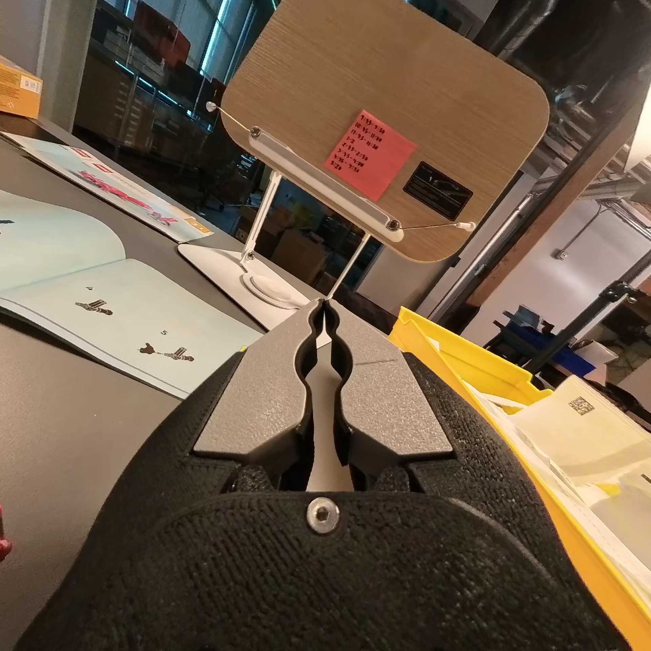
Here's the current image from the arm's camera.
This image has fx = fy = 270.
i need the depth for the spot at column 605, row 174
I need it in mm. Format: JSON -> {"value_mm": 2667}
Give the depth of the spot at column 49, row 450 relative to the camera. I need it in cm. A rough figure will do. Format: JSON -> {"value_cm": 12}
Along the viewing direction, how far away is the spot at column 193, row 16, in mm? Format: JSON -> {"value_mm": 3589}
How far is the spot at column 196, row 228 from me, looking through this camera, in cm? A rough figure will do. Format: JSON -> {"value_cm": 45}
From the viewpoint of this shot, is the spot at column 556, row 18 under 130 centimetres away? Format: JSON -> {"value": false}
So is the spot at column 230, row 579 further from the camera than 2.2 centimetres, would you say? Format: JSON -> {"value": true}
